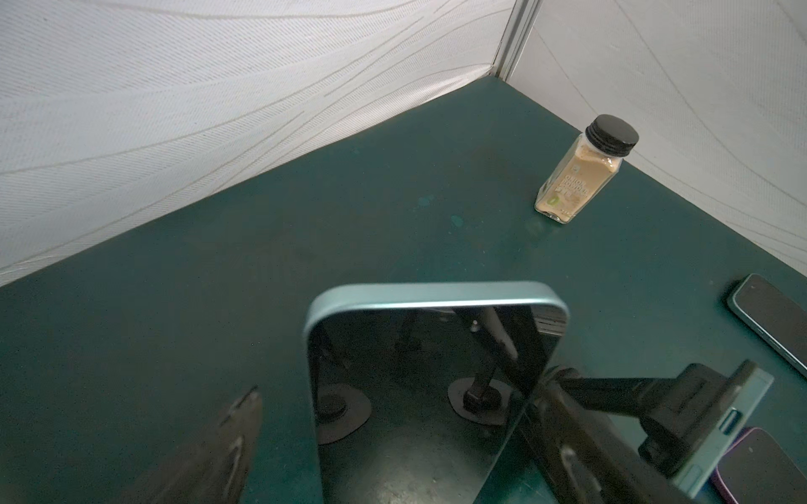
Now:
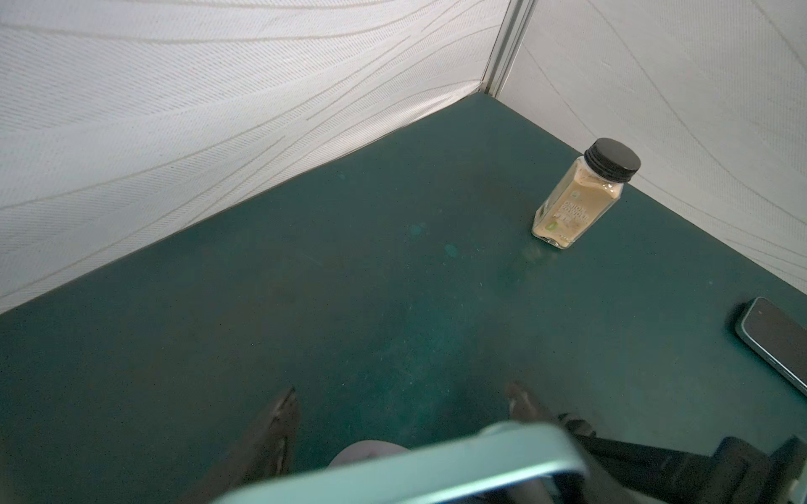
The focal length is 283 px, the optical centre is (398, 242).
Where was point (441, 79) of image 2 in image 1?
[452, 61]
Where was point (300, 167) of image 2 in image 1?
[317, 142]
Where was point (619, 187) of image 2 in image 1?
[618, 161]
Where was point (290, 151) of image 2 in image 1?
[308, 126]
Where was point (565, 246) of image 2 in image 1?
[566, 220]
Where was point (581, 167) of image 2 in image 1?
[583, 143]
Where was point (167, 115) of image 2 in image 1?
[202, 85]
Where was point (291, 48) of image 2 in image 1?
[312, 25]
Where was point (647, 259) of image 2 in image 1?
[646, 236]
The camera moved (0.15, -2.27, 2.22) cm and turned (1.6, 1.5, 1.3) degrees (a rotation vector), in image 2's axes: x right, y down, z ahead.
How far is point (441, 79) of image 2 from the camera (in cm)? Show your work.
Same point in image 1: (452, 61)
Lens distortion: small, but non-square pixels can throw off triangulation
Estimated depth ~ 43.6 cm
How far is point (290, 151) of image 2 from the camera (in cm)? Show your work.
Same point in image 1: (308, 126)
Lens distortion: small, but non-square pixels can throw off triangulation
Estimated depth ~ 31.9 cm
